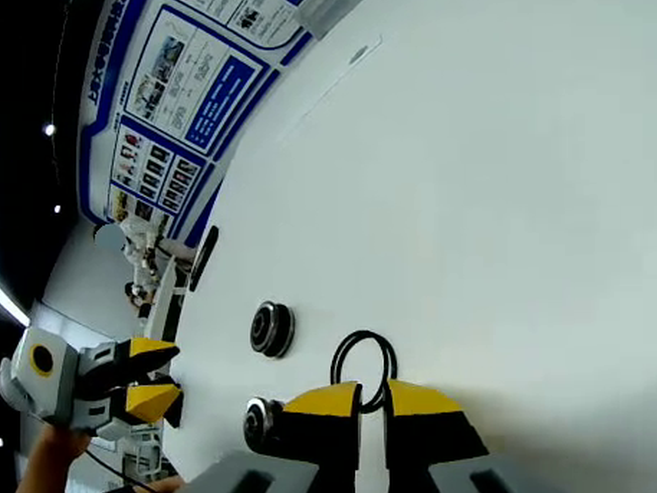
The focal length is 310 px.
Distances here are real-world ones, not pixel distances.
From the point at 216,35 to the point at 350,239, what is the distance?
2.267 meters

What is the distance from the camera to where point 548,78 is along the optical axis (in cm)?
11.4

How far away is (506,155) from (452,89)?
0.087 meters

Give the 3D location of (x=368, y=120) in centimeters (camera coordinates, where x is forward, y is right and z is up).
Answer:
(26.7, 3.5, 11.9)

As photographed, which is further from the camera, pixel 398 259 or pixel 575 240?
pixel 398 259

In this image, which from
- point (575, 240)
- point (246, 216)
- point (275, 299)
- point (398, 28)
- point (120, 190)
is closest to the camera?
point (575, 240)

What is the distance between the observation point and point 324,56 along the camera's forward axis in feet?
2.035

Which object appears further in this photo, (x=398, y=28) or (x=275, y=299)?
(x=398, y=28)

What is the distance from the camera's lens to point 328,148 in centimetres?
31.8

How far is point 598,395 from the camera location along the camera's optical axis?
0.057 metres

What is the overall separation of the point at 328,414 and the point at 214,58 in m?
2.436

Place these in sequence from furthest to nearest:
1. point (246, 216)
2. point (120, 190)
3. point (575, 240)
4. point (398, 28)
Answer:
1. point (120, 190)
2. point (246, 216)
3. point (398, 28)
4. point (575, 240)

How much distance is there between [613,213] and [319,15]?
1.052m

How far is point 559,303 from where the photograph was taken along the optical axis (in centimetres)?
8.2

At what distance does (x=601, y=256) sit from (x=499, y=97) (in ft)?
0.376

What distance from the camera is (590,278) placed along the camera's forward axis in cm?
7.5

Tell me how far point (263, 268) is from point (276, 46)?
2.086 metres

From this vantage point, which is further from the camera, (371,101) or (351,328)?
(371,101)

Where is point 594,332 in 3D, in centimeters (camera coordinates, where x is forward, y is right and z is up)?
(6.7, 8.4, -2.9)

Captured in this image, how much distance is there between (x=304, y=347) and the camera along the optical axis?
7.95 inches

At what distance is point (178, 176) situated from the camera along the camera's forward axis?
2783 mm

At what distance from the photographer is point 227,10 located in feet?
5.056

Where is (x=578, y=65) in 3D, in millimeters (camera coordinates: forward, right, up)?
(98, 128, 97)
